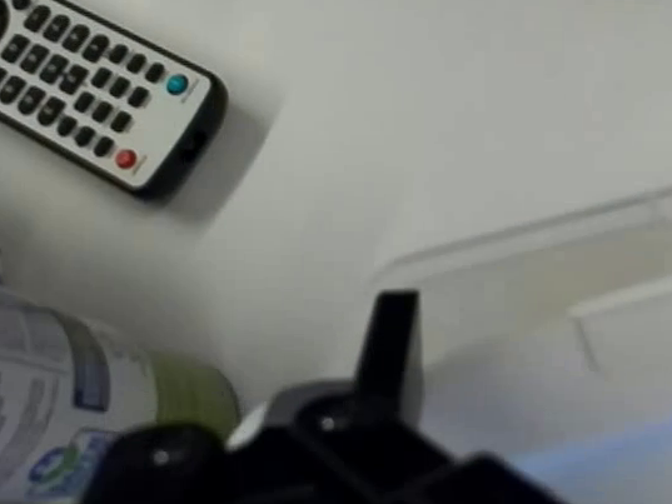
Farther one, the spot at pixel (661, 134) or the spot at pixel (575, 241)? spot at pixel (661, 134)
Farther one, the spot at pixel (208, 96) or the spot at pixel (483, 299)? spot at pixel (208, 96)
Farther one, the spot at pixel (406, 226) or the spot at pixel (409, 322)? spot at pixel (406, 226)
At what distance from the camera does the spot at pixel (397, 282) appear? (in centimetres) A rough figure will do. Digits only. 18
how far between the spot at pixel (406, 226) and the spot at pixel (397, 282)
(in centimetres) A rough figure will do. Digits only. 13
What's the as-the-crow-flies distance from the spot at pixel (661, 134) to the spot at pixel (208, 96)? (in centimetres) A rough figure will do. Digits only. 15
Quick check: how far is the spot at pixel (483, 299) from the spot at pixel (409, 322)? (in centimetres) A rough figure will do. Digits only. 4
